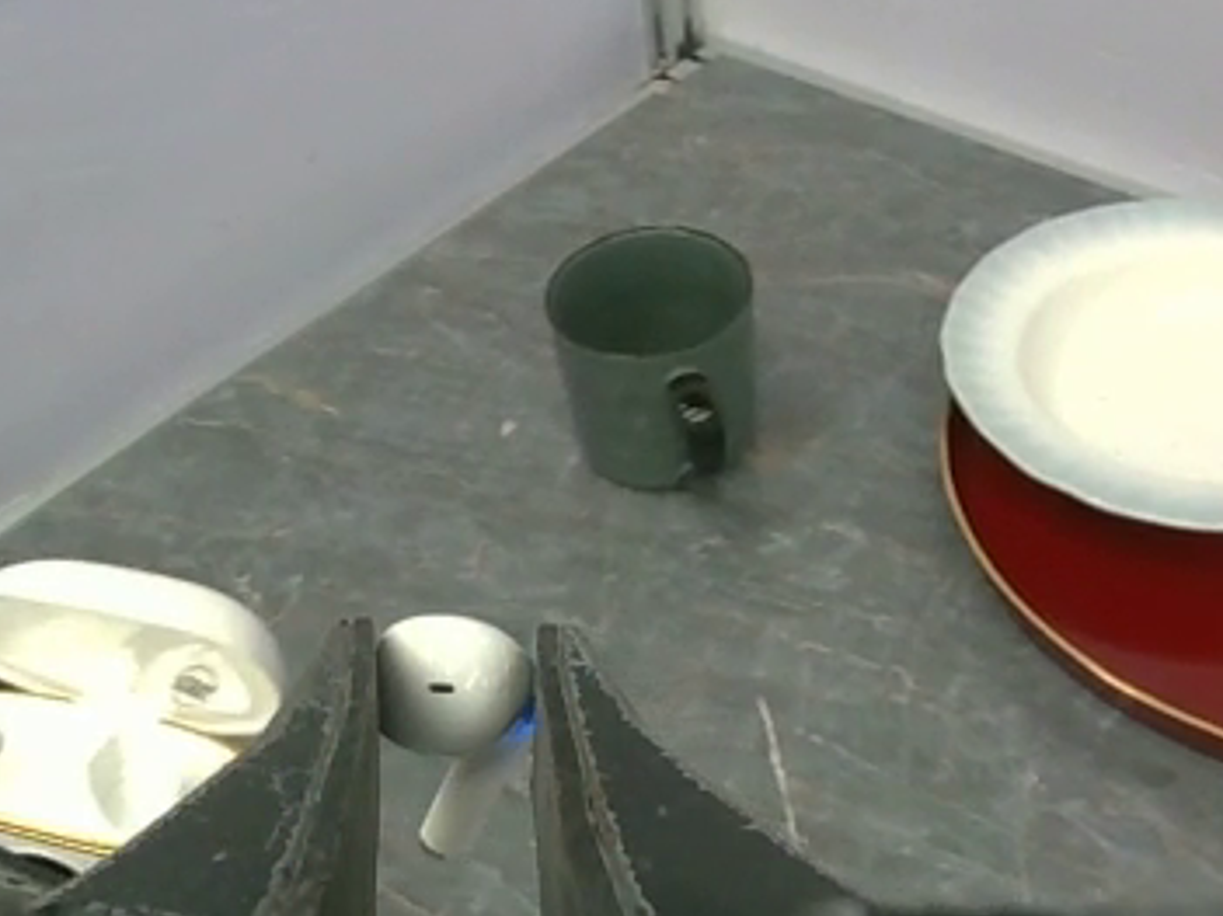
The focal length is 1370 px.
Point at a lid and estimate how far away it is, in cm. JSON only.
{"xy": [57, 628], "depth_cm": 21.2}
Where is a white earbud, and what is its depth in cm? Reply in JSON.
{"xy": [454, 670], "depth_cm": 14.4}
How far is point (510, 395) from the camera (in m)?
0.690
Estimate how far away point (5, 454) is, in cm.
75.5
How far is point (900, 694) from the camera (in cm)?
52.8
